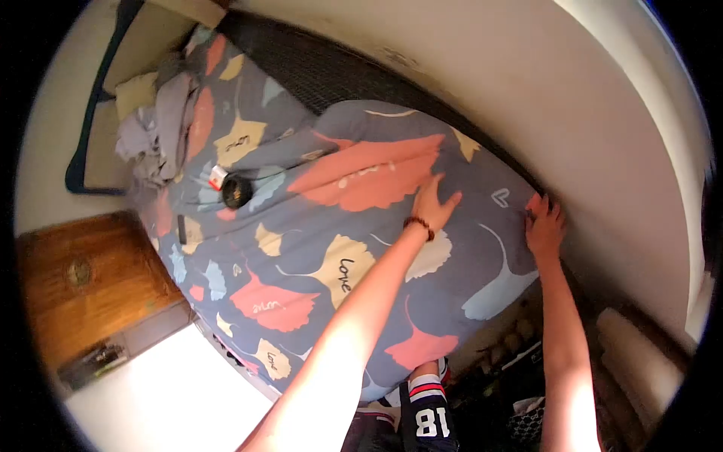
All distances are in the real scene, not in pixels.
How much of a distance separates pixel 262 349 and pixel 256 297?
272 millimetres

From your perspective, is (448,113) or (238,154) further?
(238,154)

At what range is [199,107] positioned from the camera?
2.229ft

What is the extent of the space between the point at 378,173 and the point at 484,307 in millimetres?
455

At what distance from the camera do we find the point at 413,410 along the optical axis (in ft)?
1.558

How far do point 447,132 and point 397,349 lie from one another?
60.6 cm

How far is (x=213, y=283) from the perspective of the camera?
799 mm

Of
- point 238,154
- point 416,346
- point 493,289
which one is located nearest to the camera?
point 493,289

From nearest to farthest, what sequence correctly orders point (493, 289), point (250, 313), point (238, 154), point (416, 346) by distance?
point (493, 289)
point (416, 346)
point (238, 154)
point (250, 313)

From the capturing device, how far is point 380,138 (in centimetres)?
53.1

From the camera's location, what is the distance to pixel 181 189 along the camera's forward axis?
76.9 centimetres

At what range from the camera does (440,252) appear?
559 mm

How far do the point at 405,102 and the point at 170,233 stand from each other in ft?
3.891

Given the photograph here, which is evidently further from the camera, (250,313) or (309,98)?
(250,313)

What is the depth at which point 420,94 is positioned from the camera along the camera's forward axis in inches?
21.59

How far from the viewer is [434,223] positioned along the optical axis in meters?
0.420

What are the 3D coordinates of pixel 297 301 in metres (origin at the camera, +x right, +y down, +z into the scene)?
(-0.227, 0.259, 0.692)

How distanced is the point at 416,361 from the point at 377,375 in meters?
0.152

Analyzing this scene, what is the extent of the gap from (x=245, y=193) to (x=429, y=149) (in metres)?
0.562

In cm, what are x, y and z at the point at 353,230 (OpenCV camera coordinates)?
(-3.6, 2.5, 61.0)

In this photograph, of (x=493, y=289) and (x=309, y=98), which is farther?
(x=309, y=98)

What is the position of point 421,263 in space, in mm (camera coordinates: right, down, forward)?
(137, 110, 575)

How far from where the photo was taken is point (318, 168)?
0.579 m
